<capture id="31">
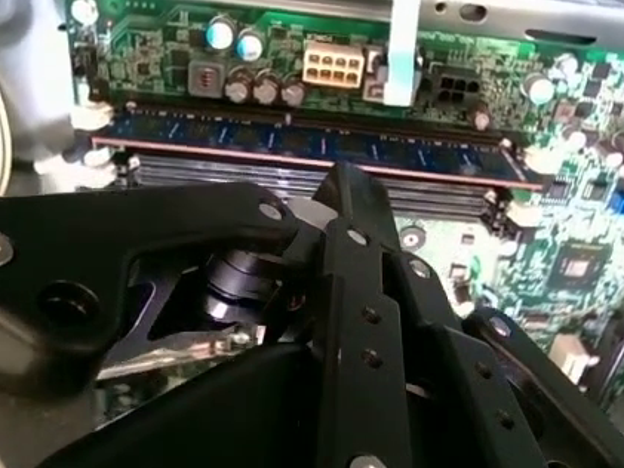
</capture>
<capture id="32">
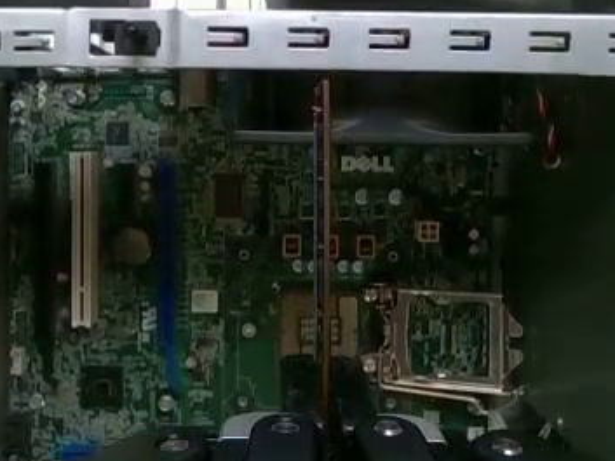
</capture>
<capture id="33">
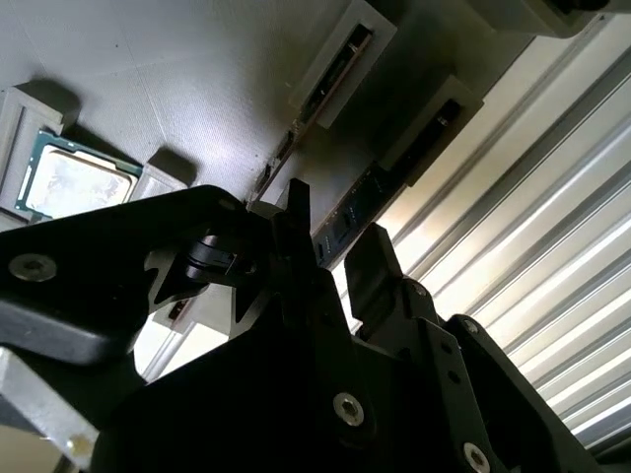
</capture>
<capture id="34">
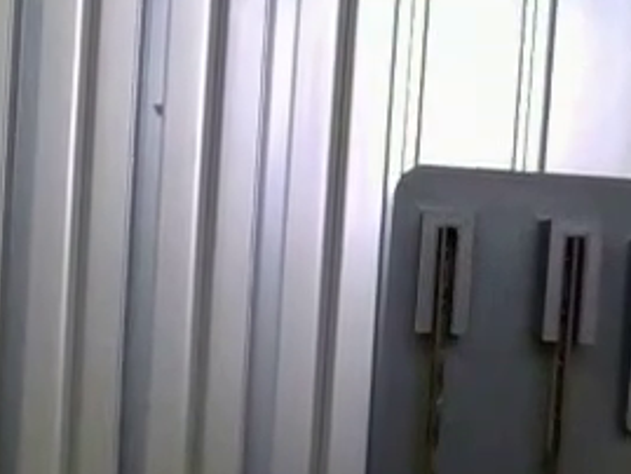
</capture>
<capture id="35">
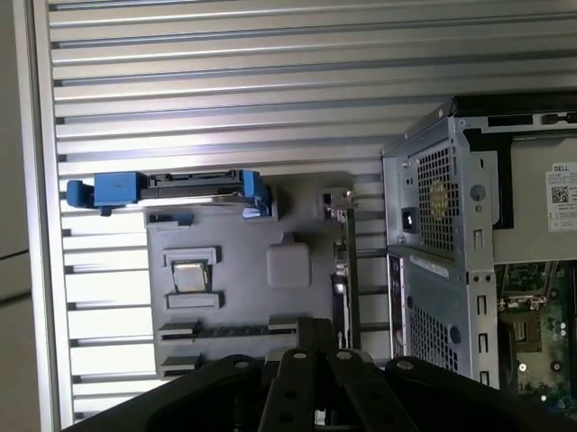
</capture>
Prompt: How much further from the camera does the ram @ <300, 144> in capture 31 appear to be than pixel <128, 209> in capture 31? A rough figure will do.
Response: From the viewpoint, the ram @ <300, 144> in capture 31 is farther than pixel <128, 209> in capture 31 by approximately 9 centimetres.

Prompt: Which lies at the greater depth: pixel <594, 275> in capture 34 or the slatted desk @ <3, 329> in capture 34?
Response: From the camera's viewpoint, the farther of pixel <594, 275> in capture 34 and the slatted desk @ <3, 329> in capture 34 is the slatted desk @ <3, 329> in capture 34.

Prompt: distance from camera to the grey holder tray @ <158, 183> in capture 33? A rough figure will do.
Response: The camera is separated from the grey holder tray @ <158, 183> in capture 33 by 15 centimetres.

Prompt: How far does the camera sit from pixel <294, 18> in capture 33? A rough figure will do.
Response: The camera sees pixel <294, 18> in capture 33 at a depth of 13 centimetres.

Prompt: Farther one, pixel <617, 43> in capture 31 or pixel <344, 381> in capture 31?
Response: Of the pair pixel <617, 43> in capture 31 and pixel <344, 381> in capture 31, the one farther out is pixel <617, 43> in capture 31.

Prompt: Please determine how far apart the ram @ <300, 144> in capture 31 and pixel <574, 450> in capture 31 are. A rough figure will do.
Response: The actual distance between the ram @ <300, 144> in capture 31 and pixel <574, 450> in capture 31 is close to 12 centimetres.

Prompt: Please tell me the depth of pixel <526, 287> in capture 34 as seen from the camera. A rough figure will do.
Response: Along the camera's viewing axis, pixel <526, 287> in capture 34 is 28 centimetres out.

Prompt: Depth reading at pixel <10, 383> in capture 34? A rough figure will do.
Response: From the lens, pixel <10, 383> in capture 34 is about 30 centimetres away.

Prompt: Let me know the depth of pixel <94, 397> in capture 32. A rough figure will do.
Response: The camera is separated from pixel <94, 397> in capture 32 by 35 centimetres.

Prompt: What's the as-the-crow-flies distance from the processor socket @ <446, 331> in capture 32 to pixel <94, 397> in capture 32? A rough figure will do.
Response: Measured point to point, the processor socket @ <446, 331> in capture 32 and pixel <94, 397> in capture 32 are 18 centimetres apart.

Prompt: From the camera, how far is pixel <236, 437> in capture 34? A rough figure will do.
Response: The camera is separated from pixel <236, 437> in capture 34 by 29 centimetres.

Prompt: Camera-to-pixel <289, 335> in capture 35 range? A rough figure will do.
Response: In camera coordinates, pixel <289, 335> in capture 35 has a depth of 36 centimetres.

